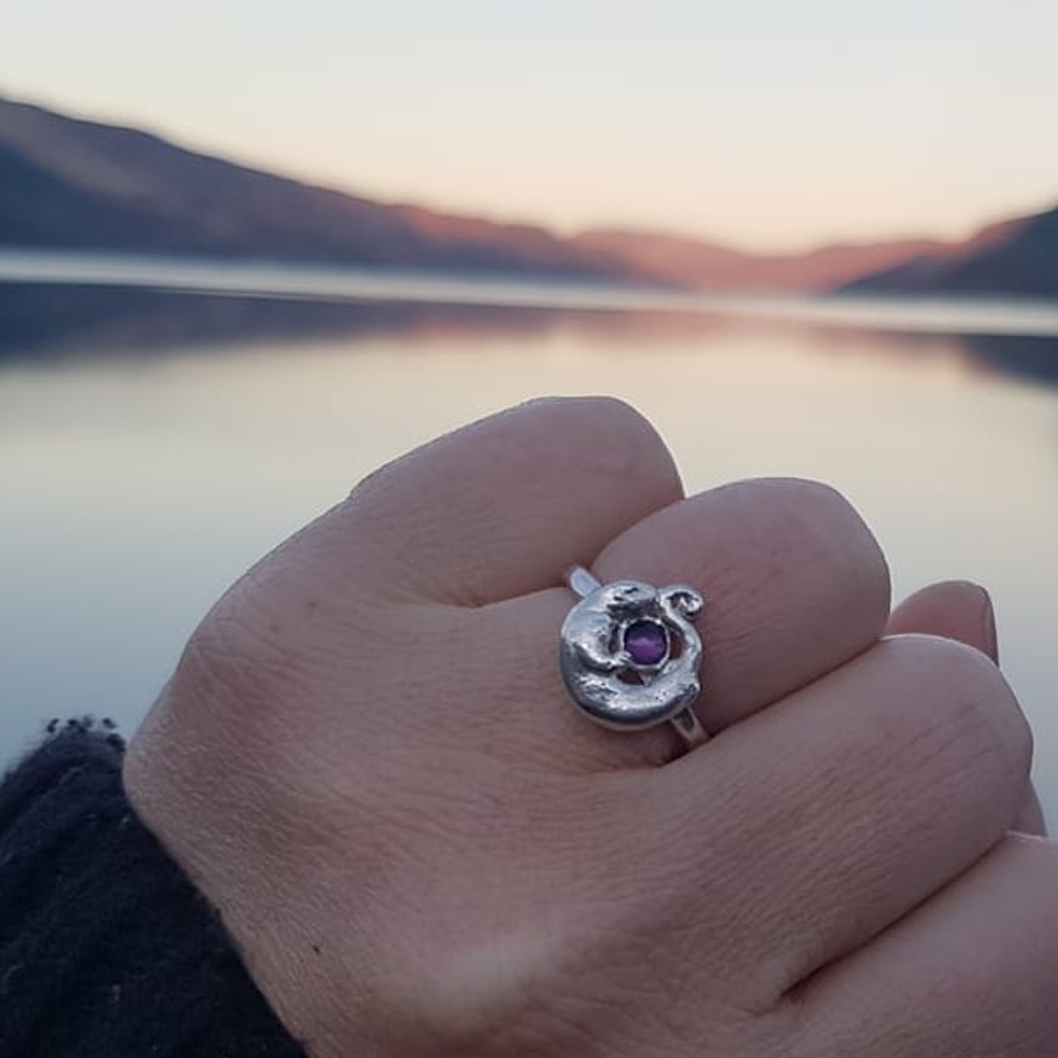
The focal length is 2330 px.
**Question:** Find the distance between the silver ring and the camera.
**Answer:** 20.8 centimetres

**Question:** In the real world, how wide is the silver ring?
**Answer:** 1.9 centimetres

